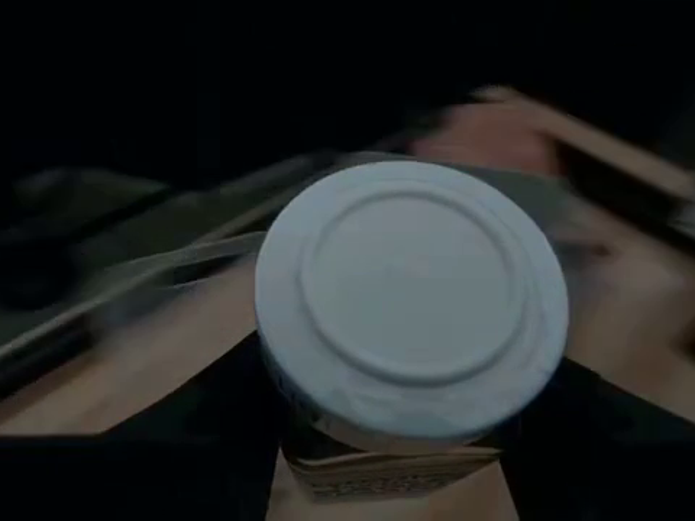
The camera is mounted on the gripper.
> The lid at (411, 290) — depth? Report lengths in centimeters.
6.9 centimeters
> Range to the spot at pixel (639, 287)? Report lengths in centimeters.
46.8 centimeters
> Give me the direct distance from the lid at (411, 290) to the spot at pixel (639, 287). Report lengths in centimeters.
48.8 centimeters
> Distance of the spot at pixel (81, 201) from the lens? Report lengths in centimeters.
163.6 centimeters
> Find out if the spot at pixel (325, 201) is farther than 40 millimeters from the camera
yes
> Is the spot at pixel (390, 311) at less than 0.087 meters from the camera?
yes
